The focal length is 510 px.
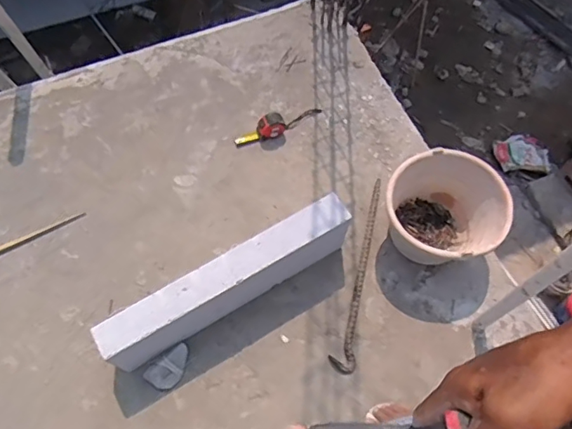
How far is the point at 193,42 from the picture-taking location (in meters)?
1.614

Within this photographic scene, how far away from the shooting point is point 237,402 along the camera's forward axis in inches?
45.90

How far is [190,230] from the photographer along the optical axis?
135.1cm

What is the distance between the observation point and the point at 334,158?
4.787ft

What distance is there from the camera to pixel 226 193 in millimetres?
1396

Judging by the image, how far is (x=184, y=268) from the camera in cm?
132.0

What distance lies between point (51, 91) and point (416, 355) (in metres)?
1.298

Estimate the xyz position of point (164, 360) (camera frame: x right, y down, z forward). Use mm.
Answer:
(-282, 341, 1176)

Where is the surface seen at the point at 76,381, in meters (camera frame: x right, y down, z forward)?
(-0.488, 0.388, 1.178)

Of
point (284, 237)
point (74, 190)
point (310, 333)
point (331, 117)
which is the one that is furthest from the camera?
point (331, 117)

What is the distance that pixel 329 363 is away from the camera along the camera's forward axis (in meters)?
1.204

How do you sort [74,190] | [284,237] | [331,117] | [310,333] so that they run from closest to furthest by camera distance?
[284,237] < [310,333] < [74,190] < [331,117]

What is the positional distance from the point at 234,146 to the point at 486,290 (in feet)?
2.604

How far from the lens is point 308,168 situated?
1439 millimetres

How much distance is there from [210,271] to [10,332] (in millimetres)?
552

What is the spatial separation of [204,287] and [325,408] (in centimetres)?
41.2

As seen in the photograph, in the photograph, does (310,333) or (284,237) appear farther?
(310,333)

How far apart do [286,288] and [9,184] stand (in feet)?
2.686

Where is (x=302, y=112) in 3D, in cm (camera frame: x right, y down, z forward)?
(4.9, -30.6, 150.7)

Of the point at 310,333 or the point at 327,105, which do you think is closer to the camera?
the point at 310,333

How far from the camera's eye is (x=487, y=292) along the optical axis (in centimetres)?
131.8

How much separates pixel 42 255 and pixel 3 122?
0.452 meters

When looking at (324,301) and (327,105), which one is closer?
(324,301)
